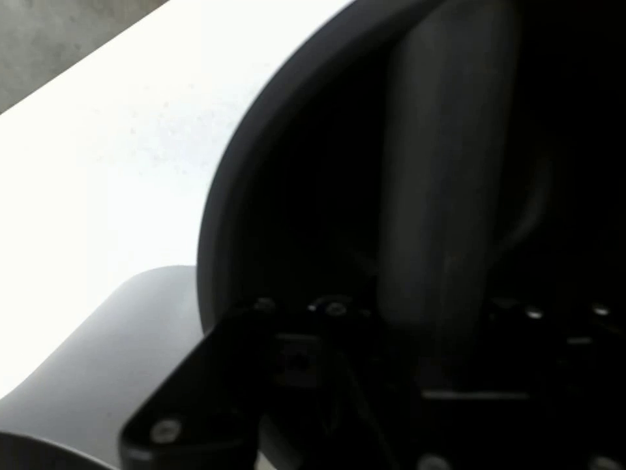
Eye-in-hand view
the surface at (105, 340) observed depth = 25.6 cm
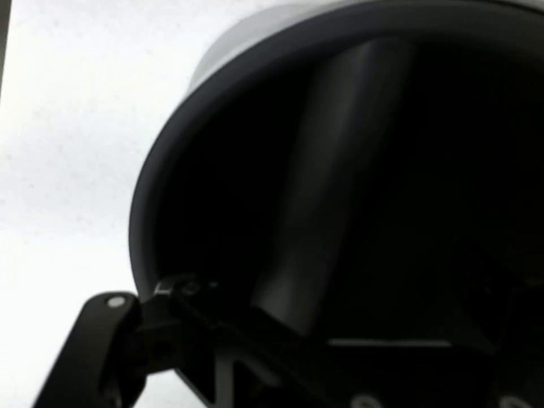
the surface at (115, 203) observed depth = 29.8 cm
